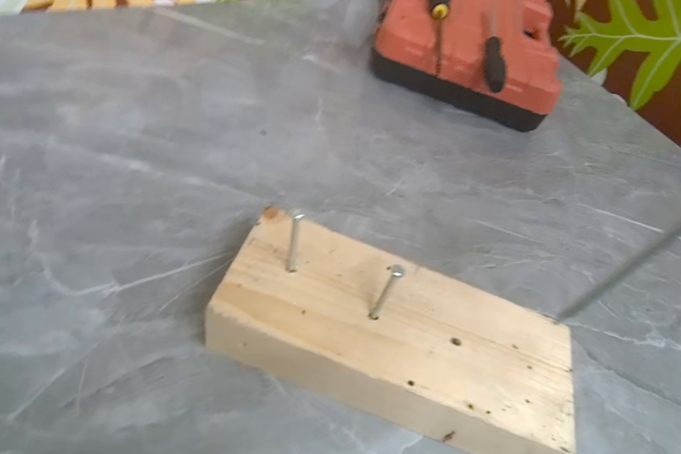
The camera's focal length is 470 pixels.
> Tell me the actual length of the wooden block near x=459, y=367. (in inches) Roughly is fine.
8 inches end to end.
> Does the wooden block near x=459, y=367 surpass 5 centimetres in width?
Yep.
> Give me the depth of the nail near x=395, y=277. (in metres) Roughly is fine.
Estimated at 0.23 metres.
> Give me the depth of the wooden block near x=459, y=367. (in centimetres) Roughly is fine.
That's 25 centimetres.
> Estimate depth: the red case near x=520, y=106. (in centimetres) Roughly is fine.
It's 48 centimetres away.
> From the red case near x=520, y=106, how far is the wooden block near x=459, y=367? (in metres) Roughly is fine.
It's about 0.31 metres.
